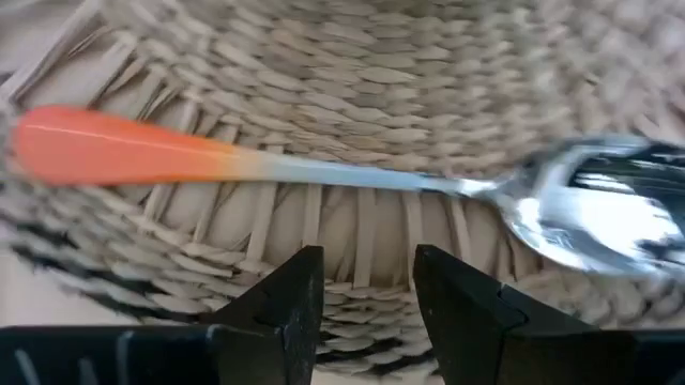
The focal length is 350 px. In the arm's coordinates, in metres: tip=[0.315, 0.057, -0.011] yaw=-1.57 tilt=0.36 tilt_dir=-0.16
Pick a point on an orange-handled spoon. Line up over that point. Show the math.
Orange-handled spoon: pixel (353, 170)
Going straight down, the gripper lands at: (372, 255)
Error right in the image ≈ -0.007 m
Error up in the image ≈ 0.026 m
Image right, in the arm's axes = (cos(yaw), sin(yaw)) = (cos(-1.57), sin(-1.57)) = (0.001, -1.000)
Image up, in the arm's axes = (-sin(yaw), cos(yaw)) = (1.000, 0.001)
Move = error right * image right + error up * image up = -0.007 * (0.001, -1.000) + 0.026 * (1.000, 0.001) = (0.026, 0.007) m
New position = tip + move = (0.315, 0.057) + (0.026, 0.007) = (0.341, 0.064) m
Distance to move = sqrt(0.026^2 + 0.007^2) = 0.027 m
Lined up before the move (within 0.02 m)? 0.027 >= 0.02, so no
